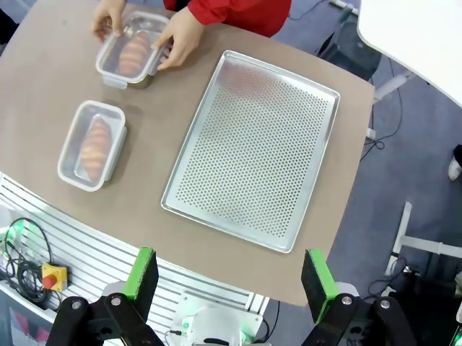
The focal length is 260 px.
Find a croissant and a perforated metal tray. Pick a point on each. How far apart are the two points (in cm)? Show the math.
Croissant: pixel (95, 148), depth ≈ 54.0 cm
Perforated metal tray: pixel (242, 178), depth ≈ 57.6 cm
Offset in the image plane ≈ 34.2 cm
Depth offset = 57.6 − 54.0 = 3.6 cm
Straight-line distance = √(offset in the image plane² + depth offset²) = √(34.2² + 3.6²) = 34.4 cm
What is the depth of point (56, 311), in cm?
65.9
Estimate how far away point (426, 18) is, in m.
0.644
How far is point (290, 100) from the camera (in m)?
0.593
